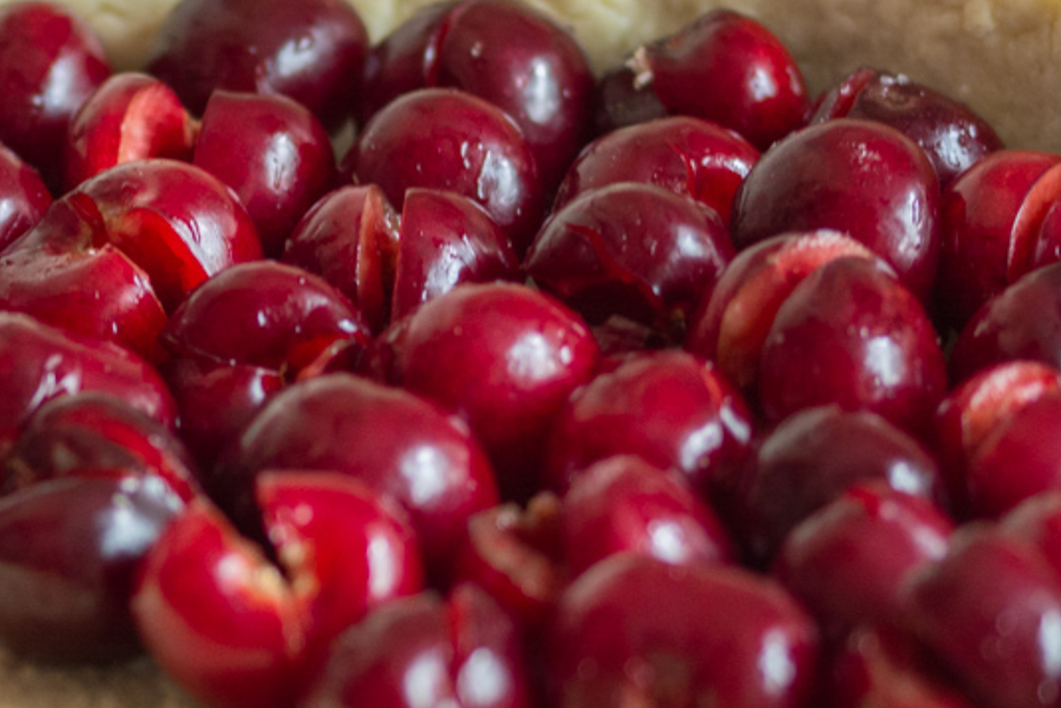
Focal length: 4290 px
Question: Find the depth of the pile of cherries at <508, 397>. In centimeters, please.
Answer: Looks like 42.7 centimeters.

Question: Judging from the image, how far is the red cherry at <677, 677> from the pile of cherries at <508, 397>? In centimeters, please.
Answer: Straight line: 5.2 centimeters.

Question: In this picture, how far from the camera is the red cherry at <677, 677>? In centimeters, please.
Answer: I'd say 38.3 centimeters.

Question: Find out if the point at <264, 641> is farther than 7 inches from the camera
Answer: Yep

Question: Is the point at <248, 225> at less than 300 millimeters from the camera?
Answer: Nope

